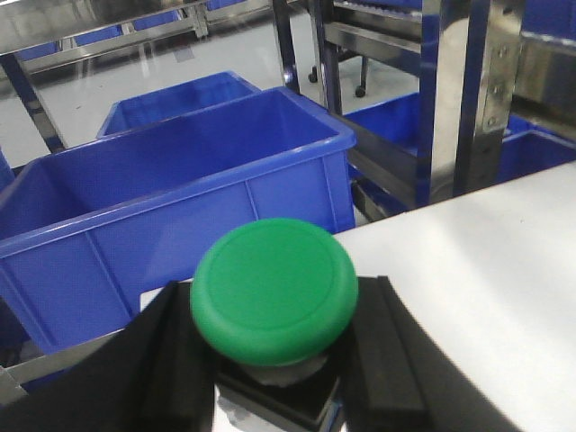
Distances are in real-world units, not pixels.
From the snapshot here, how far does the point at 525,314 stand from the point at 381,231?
184 mm

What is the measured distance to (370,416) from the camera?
7.7cm

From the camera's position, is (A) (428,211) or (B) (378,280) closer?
(B) (378,280)

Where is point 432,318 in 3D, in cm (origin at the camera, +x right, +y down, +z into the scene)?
(15.8, 12.3, 45.2)

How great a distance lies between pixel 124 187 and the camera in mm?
817

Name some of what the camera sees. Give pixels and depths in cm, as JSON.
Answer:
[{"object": "green button", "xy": [274, 292], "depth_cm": 9.6}]

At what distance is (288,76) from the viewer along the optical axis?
1191mm

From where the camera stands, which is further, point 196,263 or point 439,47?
point 196,263

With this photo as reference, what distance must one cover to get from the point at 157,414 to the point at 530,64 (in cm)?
61.7

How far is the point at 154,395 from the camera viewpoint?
84 millimetres

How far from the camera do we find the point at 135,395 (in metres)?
0.077

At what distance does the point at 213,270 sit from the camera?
0.103 metres

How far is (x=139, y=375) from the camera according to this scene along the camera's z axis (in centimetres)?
8.1

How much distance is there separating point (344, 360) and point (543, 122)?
58.0 cm

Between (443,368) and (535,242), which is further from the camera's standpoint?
(535,242)

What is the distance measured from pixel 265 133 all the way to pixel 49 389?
0.789 metres

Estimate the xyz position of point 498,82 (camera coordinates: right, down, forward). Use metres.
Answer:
(0.288, -0.149, 0.579)

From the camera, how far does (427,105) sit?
0.552 m
